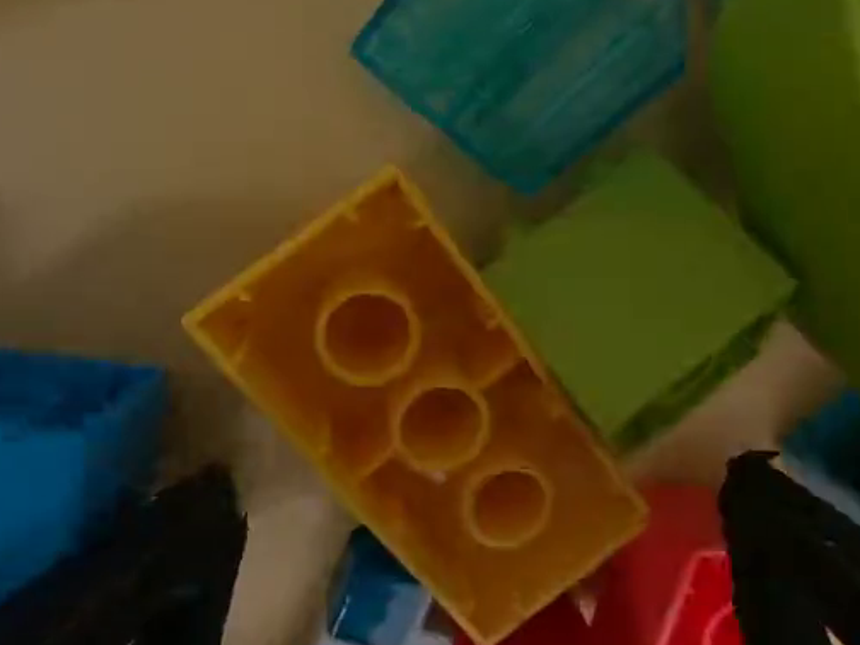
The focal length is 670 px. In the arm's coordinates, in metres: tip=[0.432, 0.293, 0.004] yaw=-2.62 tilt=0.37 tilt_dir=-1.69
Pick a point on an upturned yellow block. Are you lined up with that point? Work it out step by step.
Upturned yellow block: at (406, 429)
Spot straight below the gripper: (482, 496)
Gap right in the picture ≈ -0.010 m
Gap up in the picture ≈ 0.010 m
Picture right, in the arm's axes = (cos(yaw), sin(yaw)) = (cos(-2.62), sin(-2.62)) = (-0.867, -0.498)
Picture up, in the arm's axes = (-sin(yaw), cos(yaw)) = (0.498, -0.867)
Move = gap right × picture right + gap up × picture up = -0.010 × (-0.867, -0.498) + 0.010 × (0.498, -0.867) = (0.014, -0.004) m
Target = tip + move = (0.432, 0.293) + (0.014, -0.004) = (0.446, 0.289) m
Length of the move = √(0.014² + (-0.004)²) = 0.015 m
Lined up (within 0.02 m)? 0.015 < 0.02, so yes
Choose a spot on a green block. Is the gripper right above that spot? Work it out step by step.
Green block: at (645, 294)
Spot straight below the gripper: (482, 496)
Gap right in the picture ≈ 0.022 m
Gap up in the picture ≈ 0.029 m
Picture right, in the arm's axes = (cos(yaw), sin(yaw)) = (cos(-2.62), sin(-2.62)) = (-0.867, -0.498)
Picture up, in the arm's axes = (-sin(yaw), cos(yaw)) = (0.498, -0.867)
Move = gap right × picture right + gap up × picture up = 0.022 × (-0.867, -0.498) + 0.029 × (0.498, -0.867) = (-0.005, -0.036) m
Target = tip + move = (0.432, 0.293) + (-0.005, -0.036) = (0.427, 0.257) m
Length of the move = √((-0.005)² + (-0.036)²) = 0.036 m
Lined up (within 0.02 m)? 0.036 ≥ 0.02, so no
